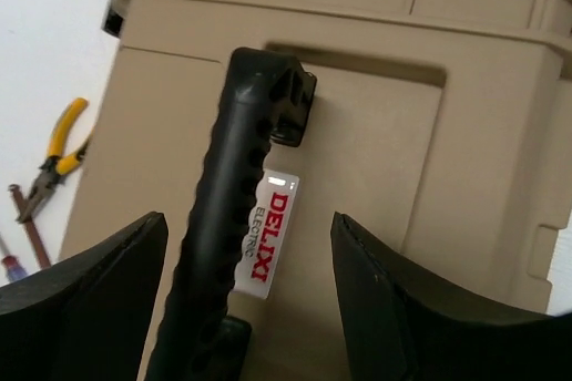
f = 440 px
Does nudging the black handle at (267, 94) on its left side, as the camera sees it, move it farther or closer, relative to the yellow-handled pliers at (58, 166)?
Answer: farther
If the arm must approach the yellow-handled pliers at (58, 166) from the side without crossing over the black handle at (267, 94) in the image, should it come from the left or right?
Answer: left
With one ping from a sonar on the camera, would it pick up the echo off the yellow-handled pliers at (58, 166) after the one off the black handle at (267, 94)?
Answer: yes
